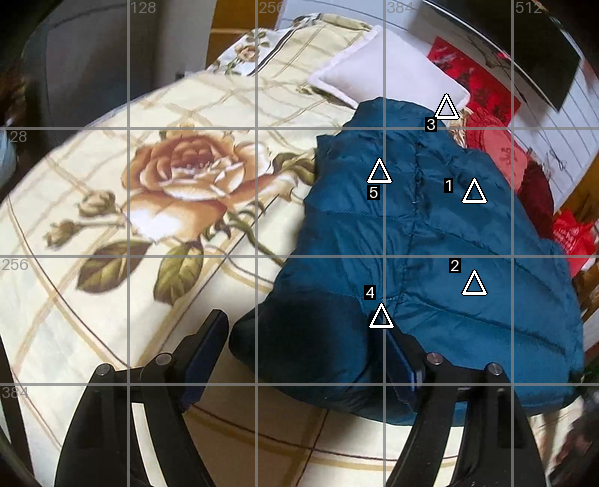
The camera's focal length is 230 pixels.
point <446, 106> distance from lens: 47 cm
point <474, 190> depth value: 16 cm
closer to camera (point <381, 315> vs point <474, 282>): point <381, 315>
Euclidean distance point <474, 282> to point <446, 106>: 64 cm
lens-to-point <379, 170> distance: 17 cm
